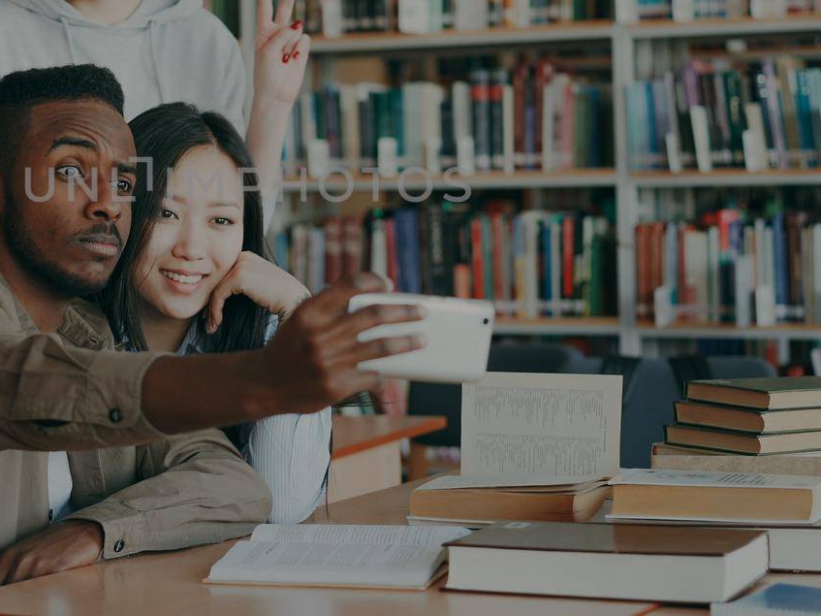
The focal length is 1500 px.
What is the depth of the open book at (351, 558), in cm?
148.5
